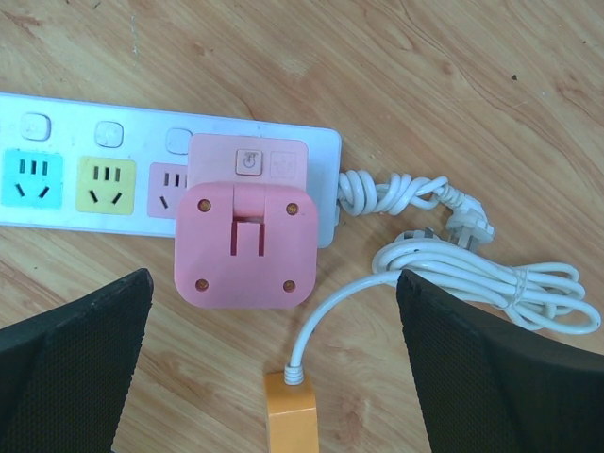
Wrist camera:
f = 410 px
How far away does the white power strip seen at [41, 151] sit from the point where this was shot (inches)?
Roughly 9.4 in.
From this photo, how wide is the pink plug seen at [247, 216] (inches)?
Around 2.5 in across.
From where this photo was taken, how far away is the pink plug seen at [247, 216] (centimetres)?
The pink plug seen at [247, 216] sits about 18.6 cm away.
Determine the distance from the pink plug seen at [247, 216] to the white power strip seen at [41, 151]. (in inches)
It's about 5.7 in.
